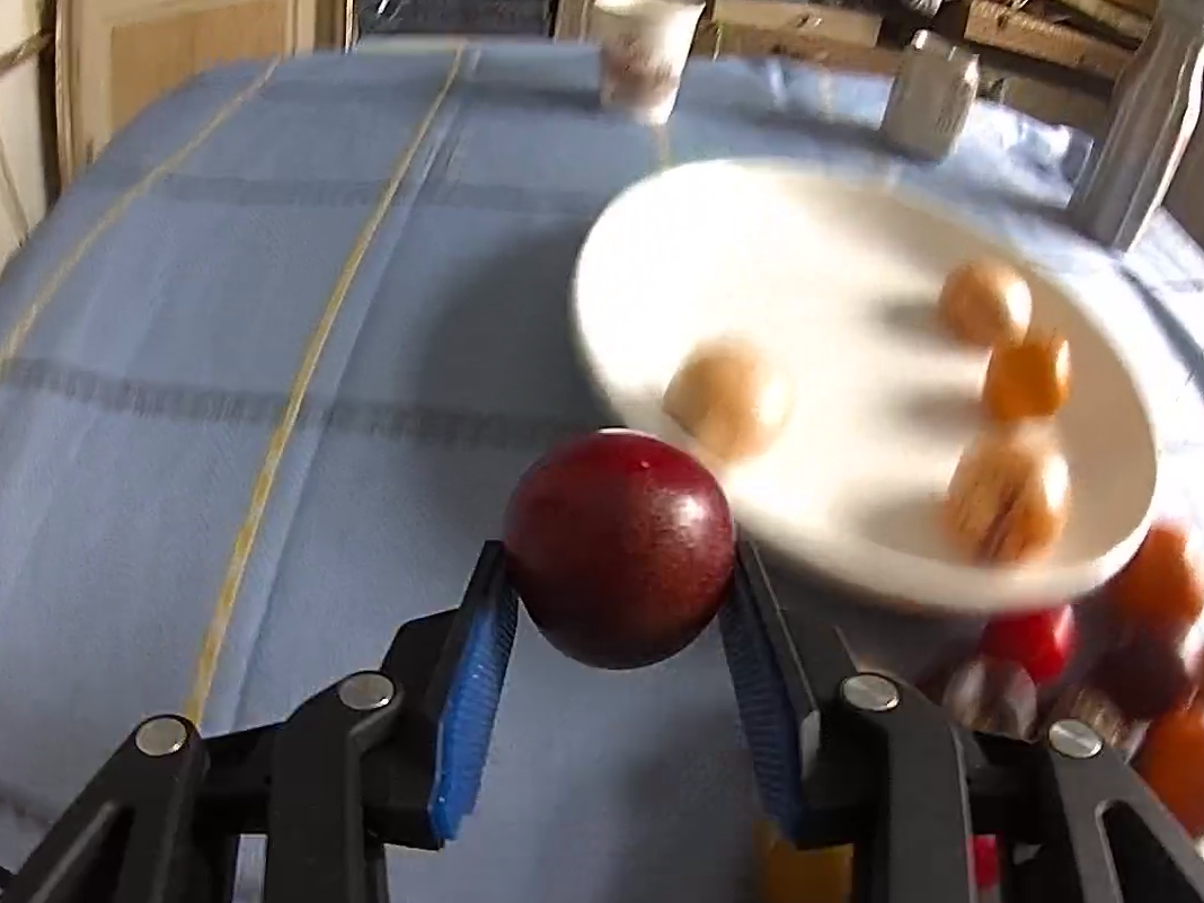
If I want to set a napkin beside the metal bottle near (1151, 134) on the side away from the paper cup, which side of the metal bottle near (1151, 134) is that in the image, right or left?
right
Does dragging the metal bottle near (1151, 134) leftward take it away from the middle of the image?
no
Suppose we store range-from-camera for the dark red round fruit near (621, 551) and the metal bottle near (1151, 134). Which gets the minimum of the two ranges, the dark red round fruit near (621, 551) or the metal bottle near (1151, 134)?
the dark red round fruit
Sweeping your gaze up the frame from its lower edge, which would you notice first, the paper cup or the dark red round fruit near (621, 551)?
the dark red round fruit
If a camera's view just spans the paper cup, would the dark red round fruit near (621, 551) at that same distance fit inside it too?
yes
